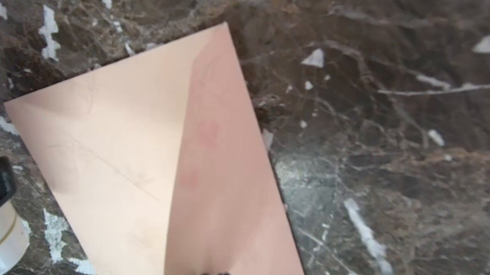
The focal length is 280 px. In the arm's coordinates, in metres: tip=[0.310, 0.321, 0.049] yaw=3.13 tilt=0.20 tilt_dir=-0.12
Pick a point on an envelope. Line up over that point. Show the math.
Envelope: at (141, 136)
Spot straight below the gripper: (222, 209)
Gap right in the picture ≈ -0.036 m
Gap up in the picture ≈ 0.023 m
Picture right, in the arm's axes = (cos(yaw), sin(yaw)) = (cos(3.13), sin(3.13)) = (-1.000, 0.012)
Picture up, in the arm's axes = (-sin(yaw), cos(yaw)) = (-0.012, -1.000)
Move = gap right × picture right + gap up × picture up = -0.036 × (-1.000, 0.012) + 0.023 × (-0.012, -1.000) = (0.036, -0.023) m
Target = tip + move = (0.310, 0.321) + (0.036, -0.023) = (0.346, 0.298) m
Distance to move = √(0.036² + (-0.023)²) = 0.043 m
Lined up before moving (within 0.02 m)? 0.043 ≥ 0.02, so no
